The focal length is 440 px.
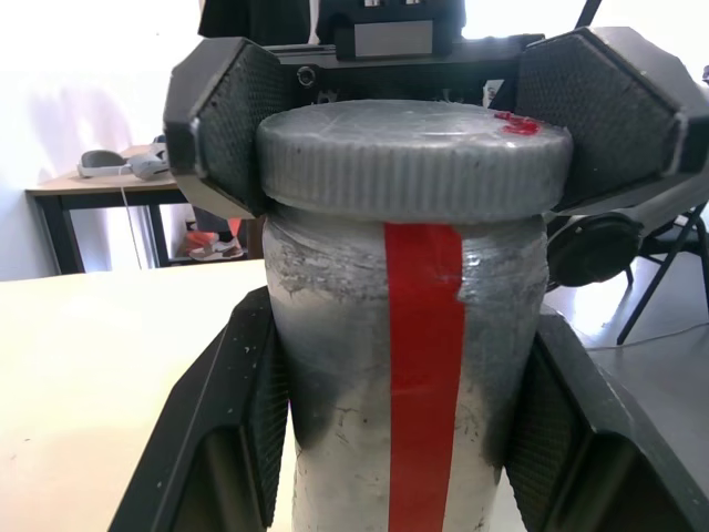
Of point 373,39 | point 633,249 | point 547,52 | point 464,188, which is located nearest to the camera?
point 464,188

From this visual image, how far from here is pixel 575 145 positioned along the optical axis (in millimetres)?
68

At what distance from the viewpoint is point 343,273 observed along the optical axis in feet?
0.197

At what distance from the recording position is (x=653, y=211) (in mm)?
306

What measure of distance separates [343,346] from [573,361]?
3.5 cm

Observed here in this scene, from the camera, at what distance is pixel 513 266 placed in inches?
2.40

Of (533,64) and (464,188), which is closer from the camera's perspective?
(464,188)

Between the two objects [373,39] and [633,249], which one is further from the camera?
[633,249]

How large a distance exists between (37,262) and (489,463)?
1145mm

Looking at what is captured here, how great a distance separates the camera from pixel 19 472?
0.868 ft

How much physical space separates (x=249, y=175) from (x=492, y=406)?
5.4 cm

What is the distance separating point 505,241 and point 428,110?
0.100ft

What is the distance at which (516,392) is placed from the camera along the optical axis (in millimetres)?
72

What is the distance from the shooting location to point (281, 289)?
68 mm

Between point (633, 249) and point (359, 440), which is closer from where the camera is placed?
point (359, 440)

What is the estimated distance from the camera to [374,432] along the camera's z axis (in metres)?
0.069

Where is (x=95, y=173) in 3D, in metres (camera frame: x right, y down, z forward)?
(-0.687, -0.248, 1.152)

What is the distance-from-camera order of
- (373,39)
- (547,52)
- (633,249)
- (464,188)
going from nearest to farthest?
1. (464,188)
2. (547,52)
3. (373,39)
4. (633,249)

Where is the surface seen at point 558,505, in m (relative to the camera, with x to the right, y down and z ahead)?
(0.030, 0.035, 0.063)

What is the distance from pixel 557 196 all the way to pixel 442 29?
6.3 centimetres

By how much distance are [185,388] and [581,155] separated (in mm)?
70

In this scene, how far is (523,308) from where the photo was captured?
0.211 feet

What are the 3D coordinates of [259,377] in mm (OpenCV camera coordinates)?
(-14, 17, 66)
